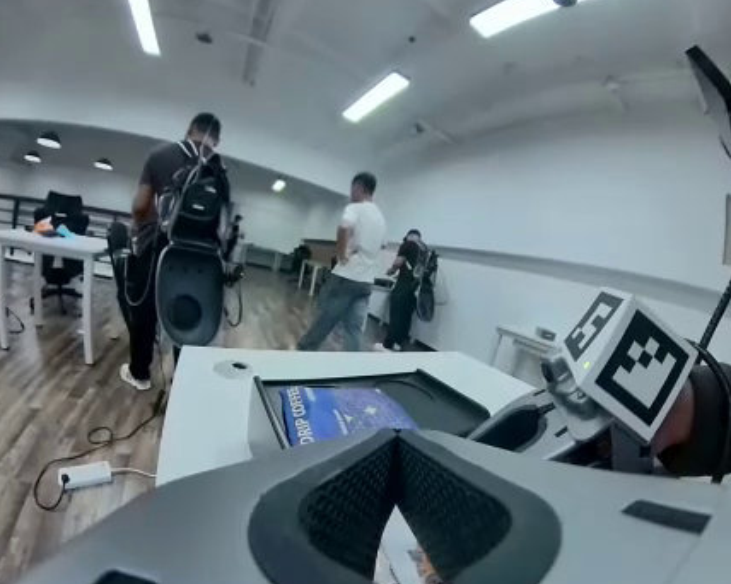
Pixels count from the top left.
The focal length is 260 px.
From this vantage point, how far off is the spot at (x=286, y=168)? around 386.2 cm
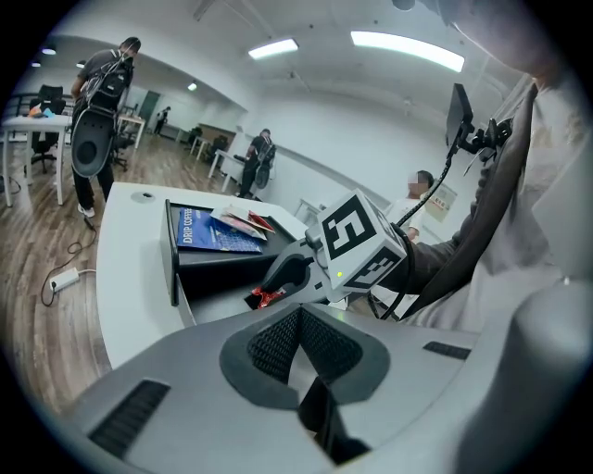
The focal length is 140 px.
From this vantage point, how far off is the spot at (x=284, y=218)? around 71.5 cm
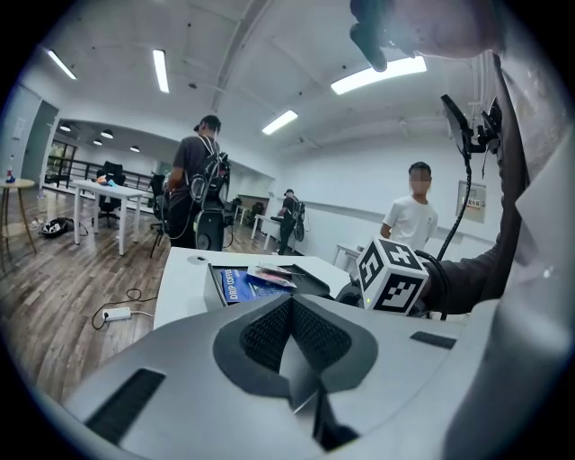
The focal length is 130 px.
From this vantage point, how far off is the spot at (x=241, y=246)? around 291.0 cm
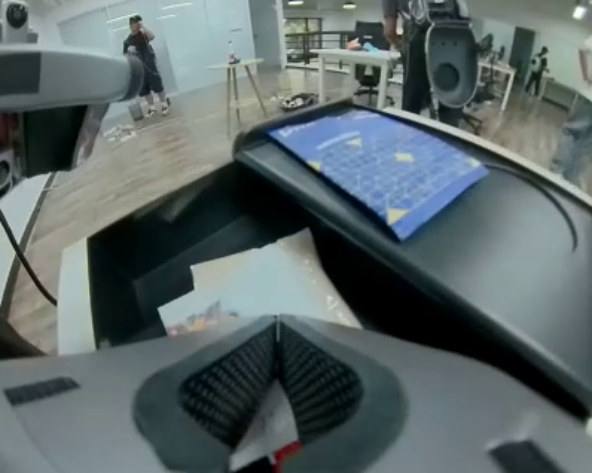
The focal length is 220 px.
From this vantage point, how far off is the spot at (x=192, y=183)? around 14.1 cm
